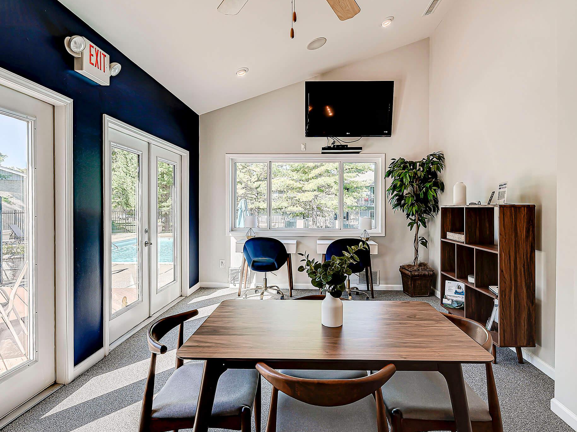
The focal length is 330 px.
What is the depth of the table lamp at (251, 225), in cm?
475.0
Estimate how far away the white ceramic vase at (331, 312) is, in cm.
152.5
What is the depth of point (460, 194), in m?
3.324
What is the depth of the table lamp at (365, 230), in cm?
459.4
